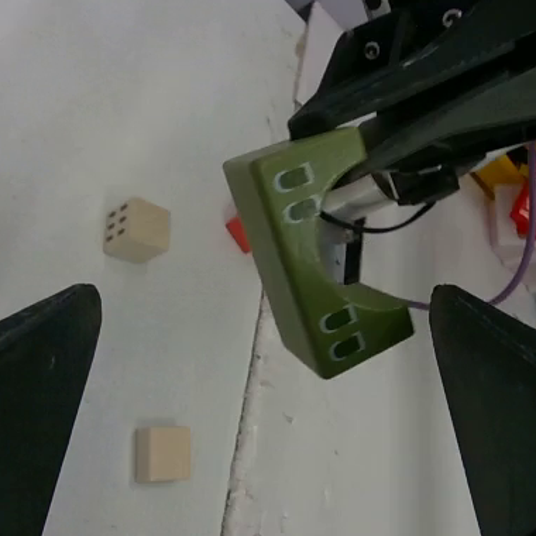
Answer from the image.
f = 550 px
Q1. Should the TCP slide left or right to align with the pale tan wooden cube at (137, 227)? Return JSON.
A1. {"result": "left"}

Q2. Does the TCP fall short of the pale tan wooden cube at (137, 227) after 70 mm along its heading? Return JSON.
A2. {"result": true}

